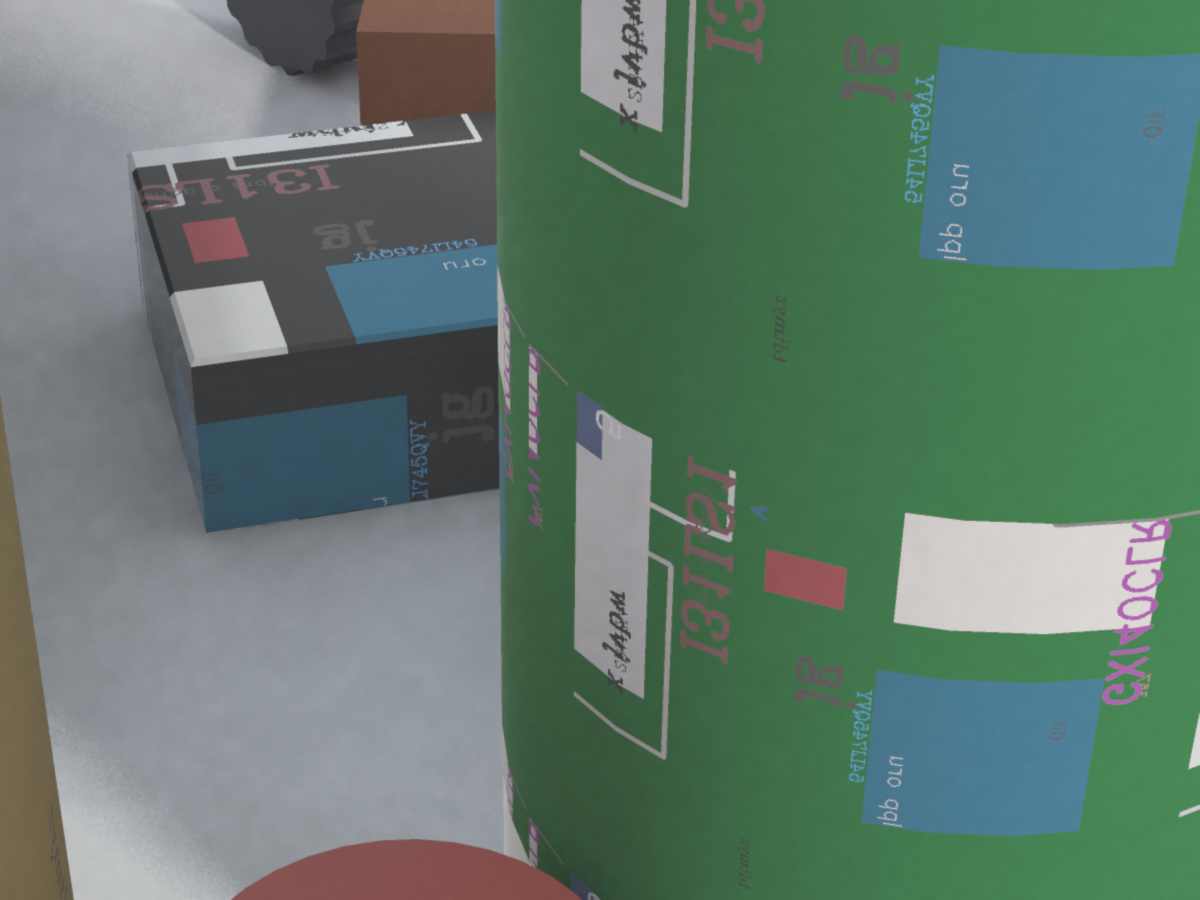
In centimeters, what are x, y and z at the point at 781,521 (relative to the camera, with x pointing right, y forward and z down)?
(1.5, 19.1, 0.6)

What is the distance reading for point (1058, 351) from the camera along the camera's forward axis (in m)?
0.177

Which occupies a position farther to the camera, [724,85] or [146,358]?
[146,358]

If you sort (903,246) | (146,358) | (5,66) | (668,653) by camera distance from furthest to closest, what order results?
(5,66)
(146,358)
(668,653)
(903,246)

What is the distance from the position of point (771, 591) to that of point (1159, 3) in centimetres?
5.9

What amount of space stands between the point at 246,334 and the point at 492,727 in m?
0.072

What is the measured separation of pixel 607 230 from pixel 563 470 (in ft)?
0.089

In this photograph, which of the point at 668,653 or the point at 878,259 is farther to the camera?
the point at 668,653

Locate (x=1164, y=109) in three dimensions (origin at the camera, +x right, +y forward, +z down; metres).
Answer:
(0.040, 0.166, -0.024)

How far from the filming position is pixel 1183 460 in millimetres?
184

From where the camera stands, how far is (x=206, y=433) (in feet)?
1.142

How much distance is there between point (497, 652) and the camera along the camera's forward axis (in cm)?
33.5

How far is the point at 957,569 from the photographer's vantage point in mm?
188

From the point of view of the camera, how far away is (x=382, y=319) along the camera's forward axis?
35.2 centimetres

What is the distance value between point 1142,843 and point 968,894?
16 mm

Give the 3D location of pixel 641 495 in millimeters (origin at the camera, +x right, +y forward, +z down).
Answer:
(4, 199, 4)

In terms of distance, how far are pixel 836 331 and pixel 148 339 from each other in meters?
0.248

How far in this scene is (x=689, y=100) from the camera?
0.177 meters

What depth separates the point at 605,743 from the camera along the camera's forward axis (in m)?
0.218

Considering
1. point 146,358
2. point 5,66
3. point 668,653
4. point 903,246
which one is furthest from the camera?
point 5,66

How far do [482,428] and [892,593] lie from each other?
0.177m

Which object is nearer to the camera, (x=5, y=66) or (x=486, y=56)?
(x=486, y=56)

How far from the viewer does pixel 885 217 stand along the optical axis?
6.81 inches
